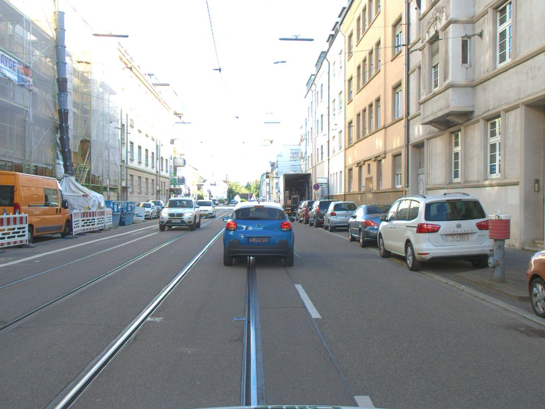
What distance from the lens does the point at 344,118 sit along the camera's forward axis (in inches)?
1766

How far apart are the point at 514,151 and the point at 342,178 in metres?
30.1

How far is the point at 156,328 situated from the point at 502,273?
266 inches

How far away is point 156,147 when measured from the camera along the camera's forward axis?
71094mm

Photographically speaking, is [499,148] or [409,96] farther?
[409,96]

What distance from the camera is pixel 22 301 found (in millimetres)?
8546

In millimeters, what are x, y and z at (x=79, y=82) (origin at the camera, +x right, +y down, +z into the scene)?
(-12090, -7315, 34414)

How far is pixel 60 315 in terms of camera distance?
7.44m

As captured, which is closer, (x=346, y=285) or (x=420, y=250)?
(x=346, y=285)

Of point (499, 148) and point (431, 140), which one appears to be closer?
point (499, 148)

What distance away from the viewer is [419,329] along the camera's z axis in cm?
695

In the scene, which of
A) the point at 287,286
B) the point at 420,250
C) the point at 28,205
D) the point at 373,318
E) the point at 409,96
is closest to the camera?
the point at 373,318

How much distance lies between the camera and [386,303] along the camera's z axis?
28.4 feet

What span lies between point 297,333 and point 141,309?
2.51 m

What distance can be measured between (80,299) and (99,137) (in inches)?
1198

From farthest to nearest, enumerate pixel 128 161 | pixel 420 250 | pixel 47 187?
pixel 128 161
pixel 47 187
pixel 420 250

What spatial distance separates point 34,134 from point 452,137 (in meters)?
19.0

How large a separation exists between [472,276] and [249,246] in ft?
15.6

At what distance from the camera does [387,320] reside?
24.5ft

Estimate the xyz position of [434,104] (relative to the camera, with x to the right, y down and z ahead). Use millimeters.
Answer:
(6177, -3614, 20942)

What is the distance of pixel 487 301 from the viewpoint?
924 centimetres

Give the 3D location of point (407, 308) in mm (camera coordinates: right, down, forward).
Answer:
(2040, 1506, 8339)

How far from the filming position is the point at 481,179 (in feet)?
60.8
